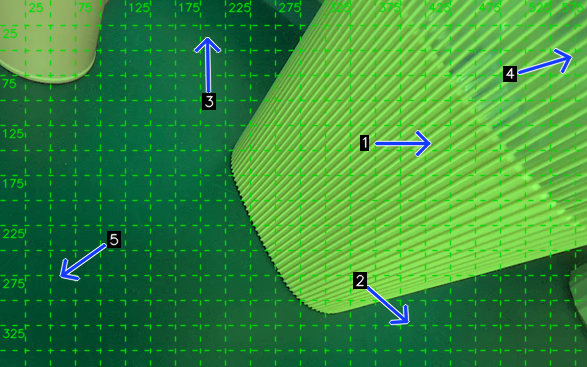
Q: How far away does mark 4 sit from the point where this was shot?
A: 179 millimeters
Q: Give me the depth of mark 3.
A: 430 millimeters
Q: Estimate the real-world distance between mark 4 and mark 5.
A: 285 millimeters
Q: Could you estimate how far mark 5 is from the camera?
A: 213 millimeters
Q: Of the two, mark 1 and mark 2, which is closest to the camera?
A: mark 1
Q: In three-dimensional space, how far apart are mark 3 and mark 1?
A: 307 millimeters
